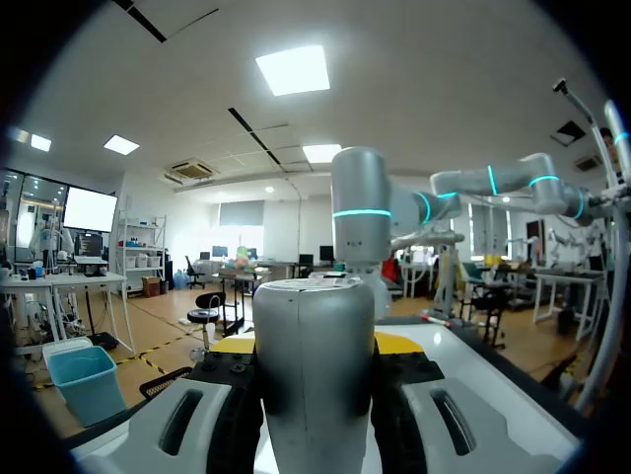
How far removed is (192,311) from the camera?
5.109 ft

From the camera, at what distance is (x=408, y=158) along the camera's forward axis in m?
3.175

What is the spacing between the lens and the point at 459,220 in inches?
171.75

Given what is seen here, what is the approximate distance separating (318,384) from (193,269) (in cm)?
597.4

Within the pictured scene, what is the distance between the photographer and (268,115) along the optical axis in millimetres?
2148

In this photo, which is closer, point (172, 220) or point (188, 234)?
point (172, 220)

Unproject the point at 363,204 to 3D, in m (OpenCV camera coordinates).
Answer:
(0.064, -0.059, 0.305)

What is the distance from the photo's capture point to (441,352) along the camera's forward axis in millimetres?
404

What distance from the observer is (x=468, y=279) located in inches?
77.58

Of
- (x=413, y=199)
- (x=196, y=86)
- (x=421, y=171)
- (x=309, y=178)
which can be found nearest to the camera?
(x=413, y=199)

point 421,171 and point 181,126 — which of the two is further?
point 421,171

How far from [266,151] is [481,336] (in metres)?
4.000

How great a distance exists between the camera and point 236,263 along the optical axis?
85.39 inches

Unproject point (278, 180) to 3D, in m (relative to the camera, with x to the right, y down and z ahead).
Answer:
(-0.887, -1.356, 4.218)

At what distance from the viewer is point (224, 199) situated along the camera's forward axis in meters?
5.258

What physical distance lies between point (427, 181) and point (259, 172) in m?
3.495

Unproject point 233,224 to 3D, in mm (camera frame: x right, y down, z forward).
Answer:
(-2336, -527, 5242)

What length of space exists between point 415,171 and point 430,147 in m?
1.008

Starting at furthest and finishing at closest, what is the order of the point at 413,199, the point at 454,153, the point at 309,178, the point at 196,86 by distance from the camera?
the point at 309,178 → the point at 454,153 → the point at 196,86 → the point at 413,199

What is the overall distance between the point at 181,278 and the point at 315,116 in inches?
180.79

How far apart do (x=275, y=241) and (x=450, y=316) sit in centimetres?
423.0

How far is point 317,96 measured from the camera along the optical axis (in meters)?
1.840

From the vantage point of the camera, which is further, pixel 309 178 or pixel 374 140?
pixel 309 178
